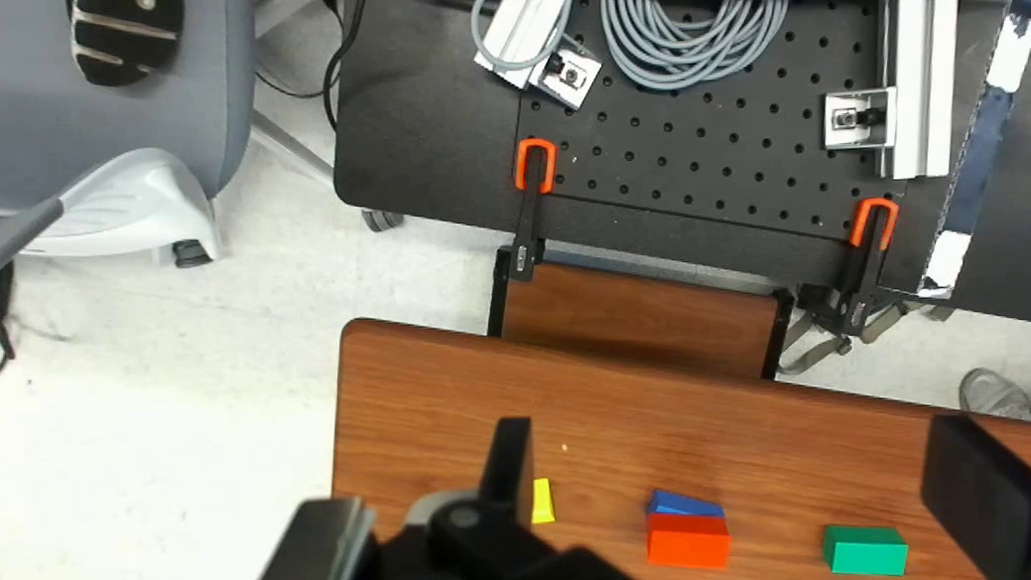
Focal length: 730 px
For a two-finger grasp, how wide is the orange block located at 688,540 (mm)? 40
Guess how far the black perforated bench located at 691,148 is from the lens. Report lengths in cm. 55.6
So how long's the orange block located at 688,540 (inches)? 2.6
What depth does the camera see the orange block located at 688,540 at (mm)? 585
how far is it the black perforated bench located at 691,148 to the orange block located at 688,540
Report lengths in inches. 12.1
